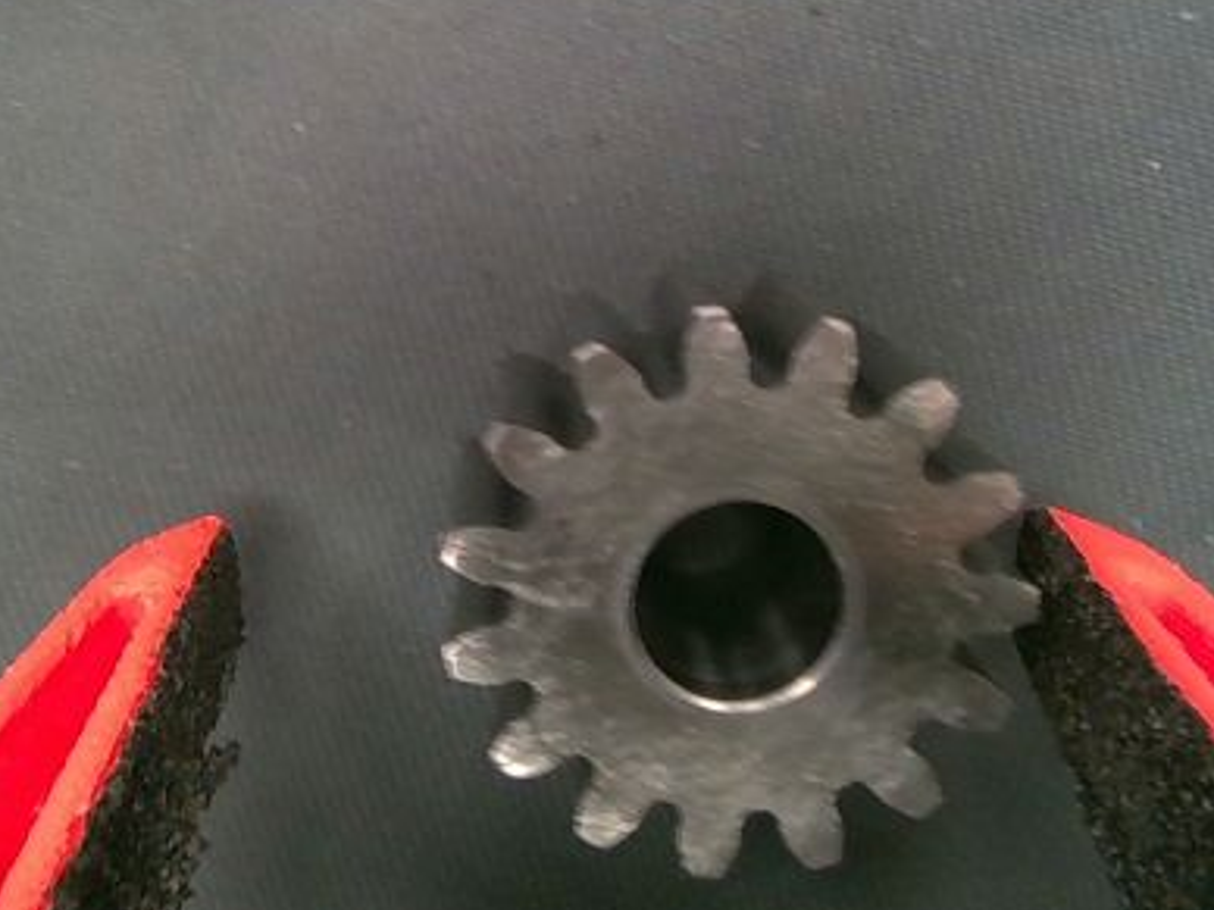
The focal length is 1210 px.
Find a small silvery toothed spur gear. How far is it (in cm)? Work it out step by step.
Position in the image: (736, 576)
Edge pixels: (509, 597), (1022, 581)
Size in pixels = sqrt((1022 - 509)**2 + (597 - 581)**2) = 513 px
Physical size ~ 3.6 cm
Depth = focal length * physical size / size in pixels = 1210 * 3.6 / 513 = 8.5 cm
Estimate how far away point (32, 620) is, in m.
0.110
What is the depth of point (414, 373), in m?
0.107
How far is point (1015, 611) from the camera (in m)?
0.083
